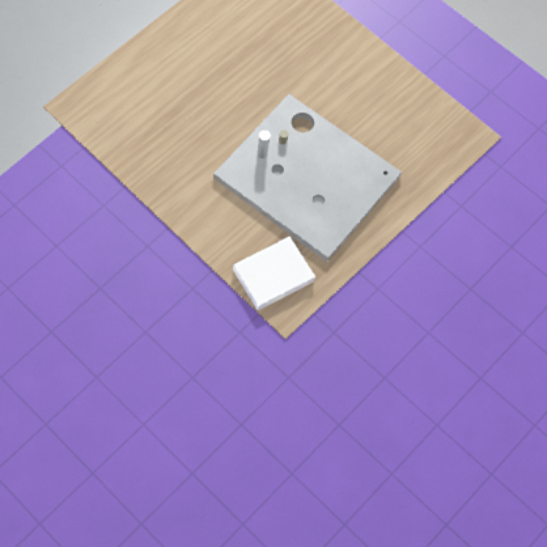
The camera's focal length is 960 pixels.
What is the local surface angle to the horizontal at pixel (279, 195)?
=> 0 degrees
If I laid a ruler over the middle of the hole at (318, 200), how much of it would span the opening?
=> 0.012 metres
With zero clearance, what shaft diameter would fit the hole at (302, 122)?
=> 0.022 metres
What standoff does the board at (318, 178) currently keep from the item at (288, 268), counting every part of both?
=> 0.007 metres
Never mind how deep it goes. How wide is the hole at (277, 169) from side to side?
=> 0.012 metres
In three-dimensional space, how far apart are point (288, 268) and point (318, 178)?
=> 0.097 metres
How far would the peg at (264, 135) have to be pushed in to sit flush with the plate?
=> 0.033 metres
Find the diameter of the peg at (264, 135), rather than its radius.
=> 0.010 metres
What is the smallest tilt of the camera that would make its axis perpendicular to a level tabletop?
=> 23 degrees
